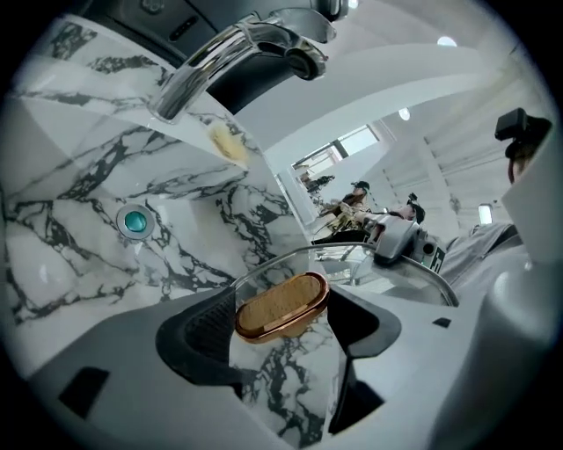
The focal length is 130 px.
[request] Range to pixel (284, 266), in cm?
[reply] Pixel (284, 266) sits about 28.8 centimetres away.
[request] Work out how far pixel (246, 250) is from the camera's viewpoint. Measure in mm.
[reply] Its depth is about 314 millimetres.
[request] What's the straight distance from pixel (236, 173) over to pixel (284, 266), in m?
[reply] Somewhere around 0.229 metres.
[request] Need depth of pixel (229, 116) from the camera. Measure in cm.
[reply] It's about 20.6 centimetres away.
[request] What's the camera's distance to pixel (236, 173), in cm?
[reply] Close to 26.4 centimetres.
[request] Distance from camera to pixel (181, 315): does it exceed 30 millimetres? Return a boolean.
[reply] true
